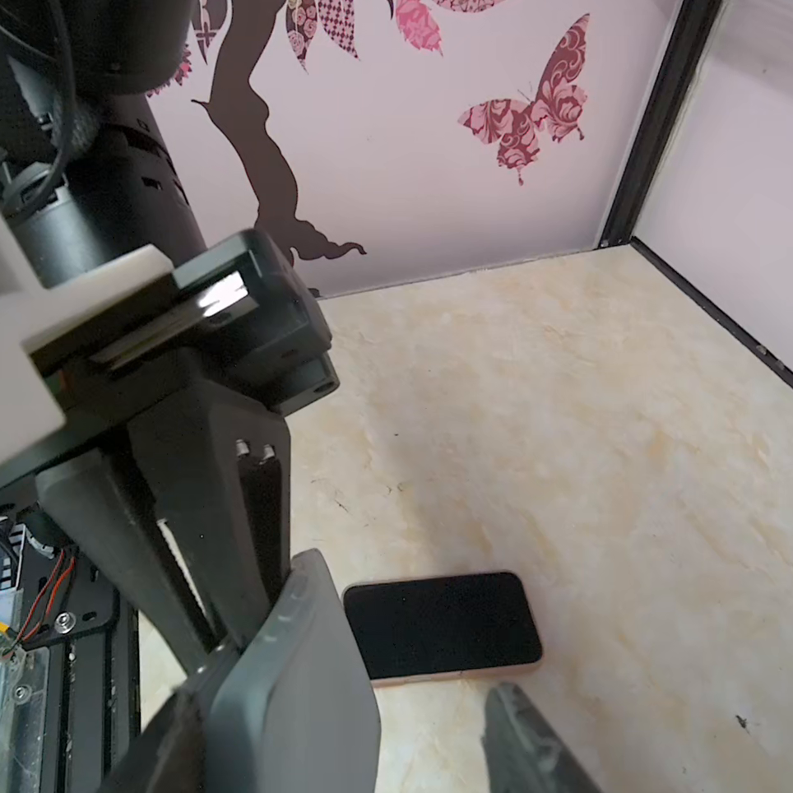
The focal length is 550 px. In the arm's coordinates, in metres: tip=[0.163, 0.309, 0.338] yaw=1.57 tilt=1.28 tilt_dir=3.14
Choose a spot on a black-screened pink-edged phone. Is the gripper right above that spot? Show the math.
Black-screened pink-edged phone: pixel (445, 623)
Where the gripper would land: below the picture
Gap right in the picture: about 0.091 m
Gap up in the picture: about 0.163 m
Picture right, in the arm's axes = (cos(yaw), sin(yaw)) = (cos(1.57), sin(1.57)) = (0.001, 1.000)
Picture up, in the arm's axes = (-sin(yaw), cos(yaw)) = (-1.000, 0.001)
Move = gap right * picture right + gap up * picture up = 0.091 * (0.001, 1.000) + 0.163 * (-1.000, 0.001) = (-0.163, 0.091) m
Goal = tip + move = (0.163, 0.309) + (-0.163, 0.091) = (0.000, 0.400) m
Length of the move = sqrt((-0.163)^2 + 0.091^2) = 0.187 m
Lined up (within 0.02 m)? 0.187 >= 0.02, so no
